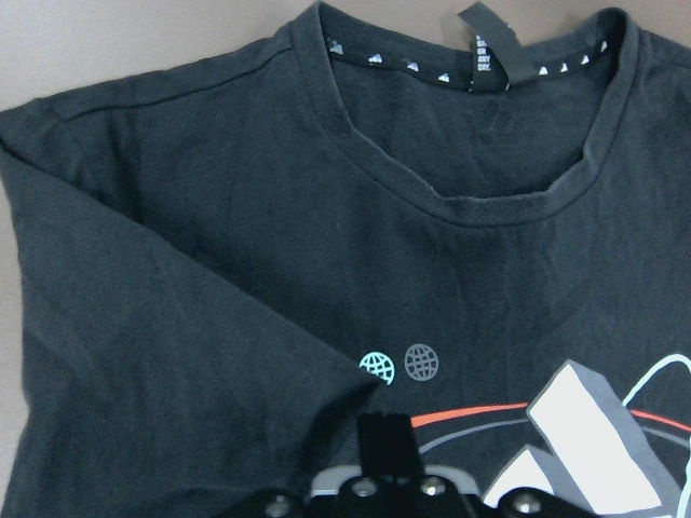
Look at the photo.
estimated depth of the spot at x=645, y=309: 10 in
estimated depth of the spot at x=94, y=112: 9 in
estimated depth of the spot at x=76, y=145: 9 in
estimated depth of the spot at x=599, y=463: 8 in
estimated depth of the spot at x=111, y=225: 8 in
